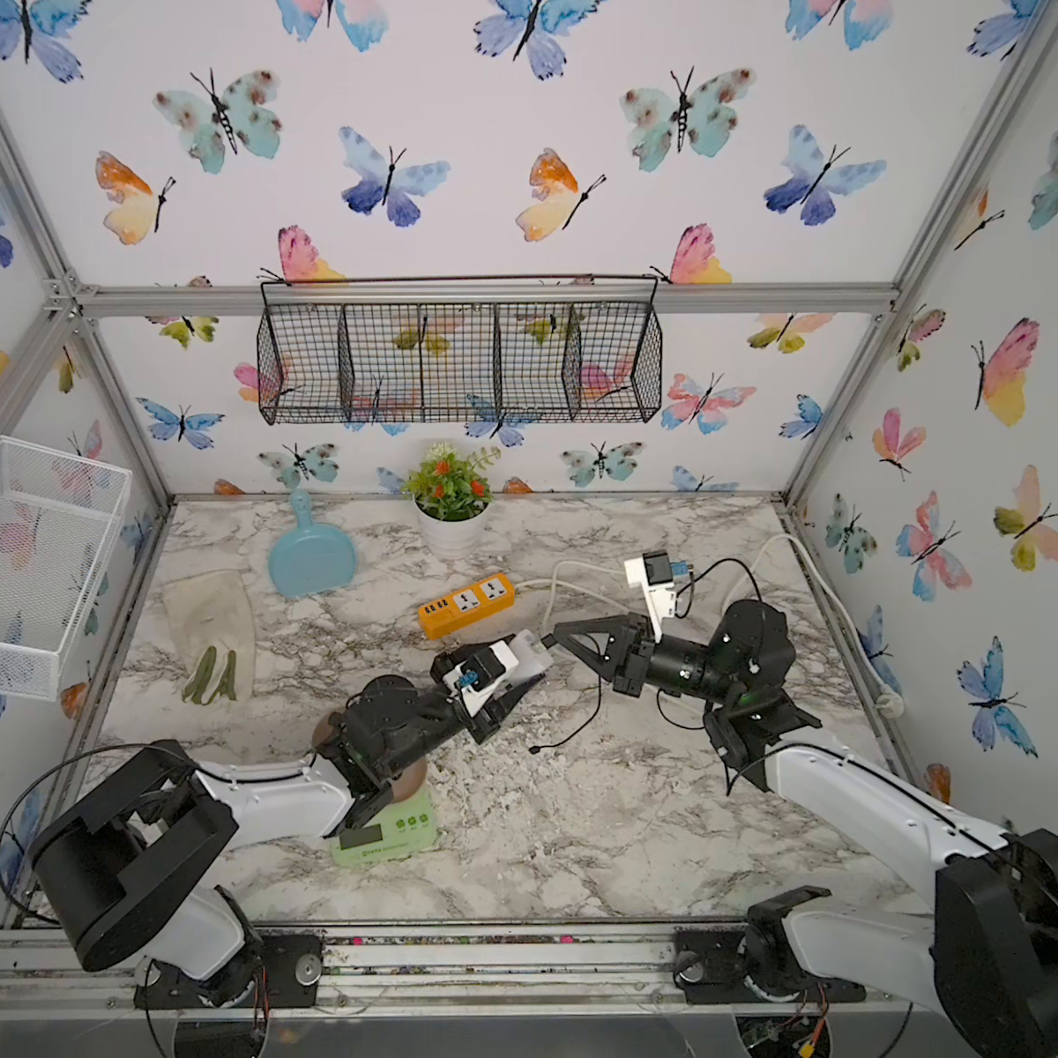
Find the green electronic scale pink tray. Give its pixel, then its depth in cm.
(406, 826), 84.0 cm
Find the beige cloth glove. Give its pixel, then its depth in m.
(206, 610), 1.064 m
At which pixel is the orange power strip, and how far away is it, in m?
(495, 593), 1.058 m
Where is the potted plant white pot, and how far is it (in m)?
(449, 540), 1.103 m
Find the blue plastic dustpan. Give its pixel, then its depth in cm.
(308, 559), 113.1 cm
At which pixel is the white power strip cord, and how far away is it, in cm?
(895, 706), 97.6 cm
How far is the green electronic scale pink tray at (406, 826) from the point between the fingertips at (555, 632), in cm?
32.5
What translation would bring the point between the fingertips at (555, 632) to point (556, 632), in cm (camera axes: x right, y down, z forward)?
0.1, 0.0, -0.4
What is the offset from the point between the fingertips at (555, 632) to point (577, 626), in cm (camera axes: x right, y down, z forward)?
2.3, -0.8, -1.4
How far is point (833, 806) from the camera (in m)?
0.549
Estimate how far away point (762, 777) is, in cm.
61.4
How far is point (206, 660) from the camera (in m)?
0.979
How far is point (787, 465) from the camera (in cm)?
121.4
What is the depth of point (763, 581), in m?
1.116
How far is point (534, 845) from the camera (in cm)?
84.7
